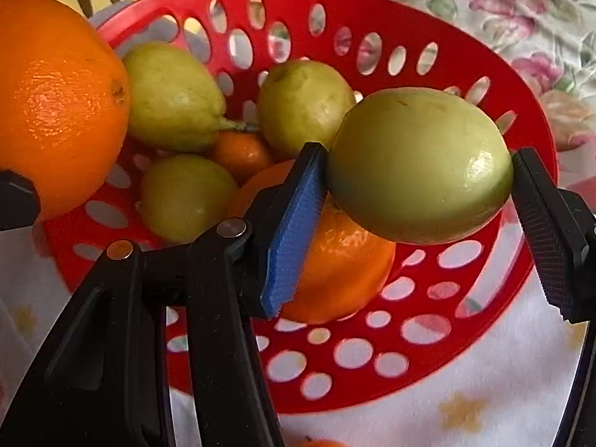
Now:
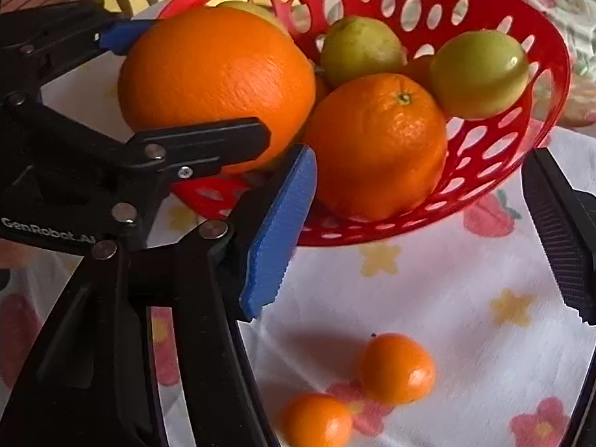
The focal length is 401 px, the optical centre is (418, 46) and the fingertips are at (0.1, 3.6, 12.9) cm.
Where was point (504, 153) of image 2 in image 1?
[461, 268]
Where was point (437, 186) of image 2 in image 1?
[382, 289]
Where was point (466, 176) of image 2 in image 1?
[418, 279]
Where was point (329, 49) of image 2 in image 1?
[264, 101]
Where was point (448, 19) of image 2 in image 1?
[413, 66]
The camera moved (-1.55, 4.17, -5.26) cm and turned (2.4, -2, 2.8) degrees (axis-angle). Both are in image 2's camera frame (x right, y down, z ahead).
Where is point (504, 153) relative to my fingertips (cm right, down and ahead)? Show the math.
In image 1: (461, 268)
Lens distortion: too large to triangulate
Estimated depth ≈ 19.2 cm
Right of the camera ≈ 4.3 cm
Down from the camera ≈ 5.4 cm
From the fingertips = (right, down, depth) − fingertips = (4.3, 5.4, 19.2) − (0.1, 3.6, 12.9) = (4.2, 1.8, 6.3) cm
Between the fingers? no
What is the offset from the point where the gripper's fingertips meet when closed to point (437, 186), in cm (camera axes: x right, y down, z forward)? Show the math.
In image 1: (382, 289)
Lens distortion: too large to triangulate
Estimated depth ≈ 21.0 cm
Right of the camera ≈ 1.0 cm
Down from the camera ≈ 7.7 cm
From the fingertips = (right, down, depth) − fingertips = (1.0, 7.7, 21.0) − (0.1, 3.6, 12.9) = (0.9, 4.1, 8.1) cm
Between the fingers? no
